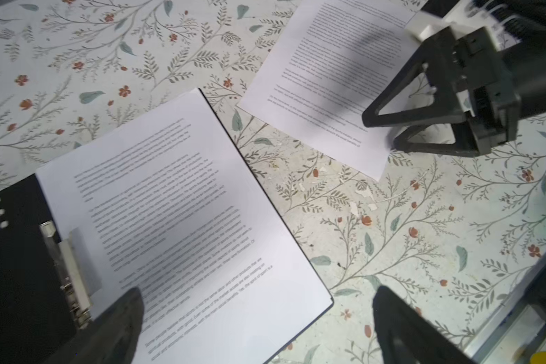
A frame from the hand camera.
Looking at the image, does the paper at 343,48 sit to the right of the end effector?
yes
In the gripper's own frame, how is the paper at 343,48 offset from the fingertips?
14.0 cm right, 8.0 cm up, 33.8 cm forward
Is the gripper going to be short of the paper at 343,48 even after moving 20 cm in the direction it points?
yes
